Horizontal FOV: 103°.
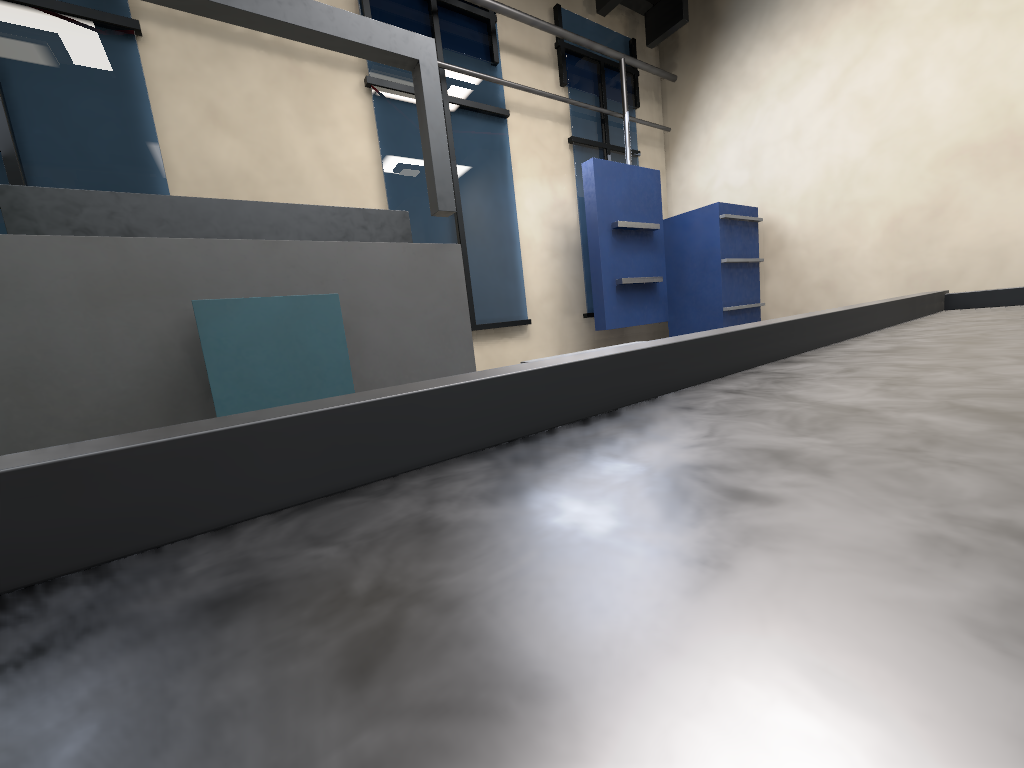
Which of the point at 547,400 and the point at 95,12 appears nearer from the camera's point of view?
the point at 547,400

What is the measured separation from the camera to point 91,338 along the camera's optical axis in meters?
1.427

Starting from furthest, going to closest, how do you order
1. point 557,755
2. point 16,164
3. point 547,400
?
point 16,164
point 547,400
point 557,755

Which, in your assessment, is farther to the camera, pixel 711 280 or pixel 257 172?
pixel 711 280

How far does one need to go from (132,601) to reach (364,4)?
4.014m

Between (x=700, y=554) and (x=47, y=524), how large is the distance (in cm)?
30.9

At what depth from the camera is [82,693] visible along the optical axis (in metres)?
0.130

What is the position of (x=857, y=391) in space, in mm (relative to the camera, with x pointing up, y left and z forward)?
(-7, -336, 397)

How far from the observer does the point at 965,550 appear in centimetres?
15.0

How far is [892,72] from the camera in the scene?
330.5 cm

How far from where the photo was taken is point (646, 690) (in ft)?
0.358

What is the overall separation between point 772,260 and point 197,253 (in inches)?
189.25

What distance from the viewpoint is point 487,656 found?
126mm

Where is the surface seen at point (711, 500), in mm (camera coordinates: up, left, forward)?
(-60, -103, 210)

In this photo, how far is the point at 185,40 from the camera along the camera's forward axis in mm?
2436

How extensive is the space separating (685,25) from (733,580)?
627.7 cm

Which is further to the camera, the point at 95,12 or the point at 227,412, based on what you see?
the point at 95,12

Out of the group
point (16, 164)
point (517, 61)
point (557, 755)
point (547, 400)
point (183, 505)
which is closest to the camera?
point (557, 755)

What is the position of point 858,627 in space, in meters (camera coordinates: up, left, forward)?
(-0.072, -0.103, 0.122)

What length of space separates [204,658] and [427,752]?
0.306ft

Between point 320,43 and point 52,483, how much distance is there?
2.306m

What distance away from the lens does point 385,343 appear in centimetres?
200.6

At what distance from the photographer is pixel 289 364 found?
5.391 feet
